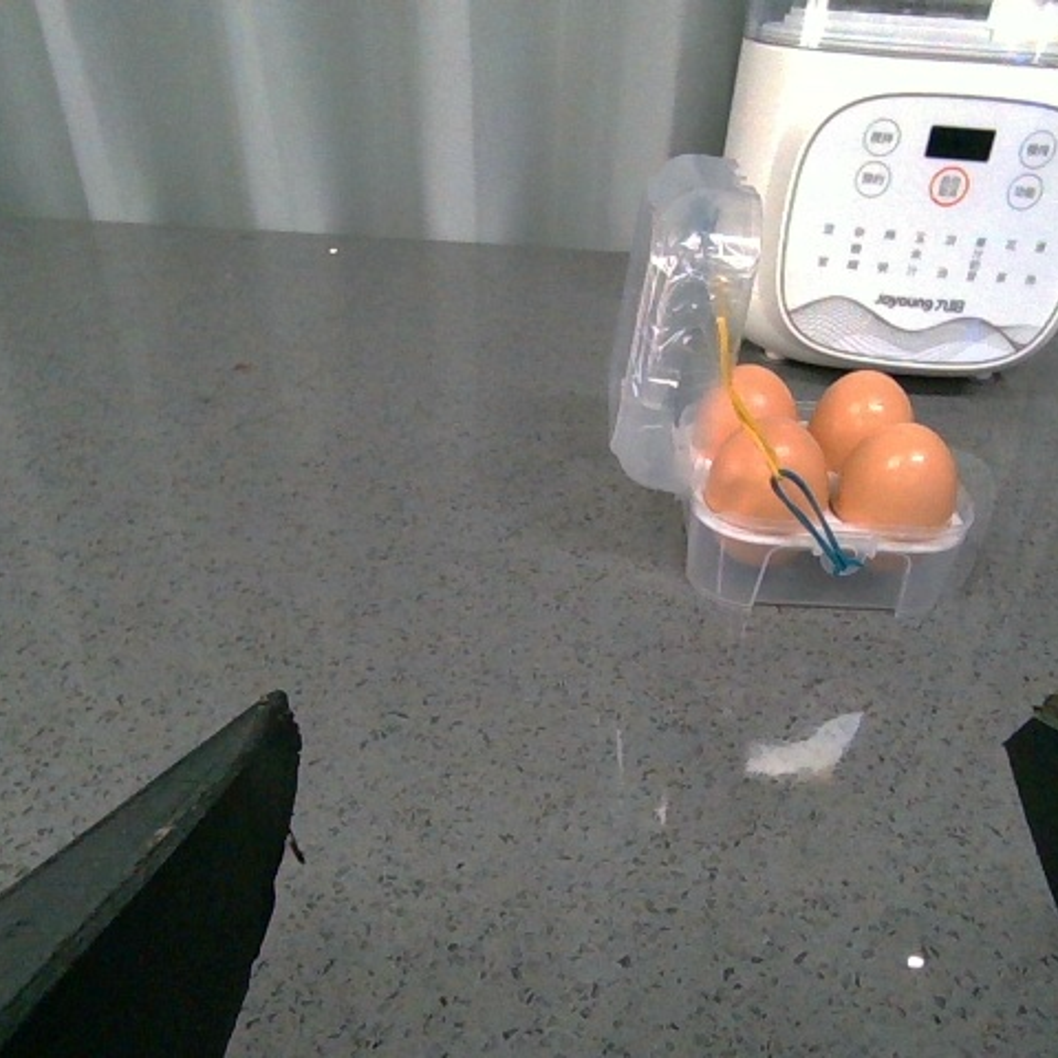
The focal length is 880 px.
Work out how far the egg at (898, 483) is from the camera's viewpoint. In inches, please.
It's 12 in away.

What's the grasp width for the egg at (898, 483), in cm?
Roughly 4 cm.

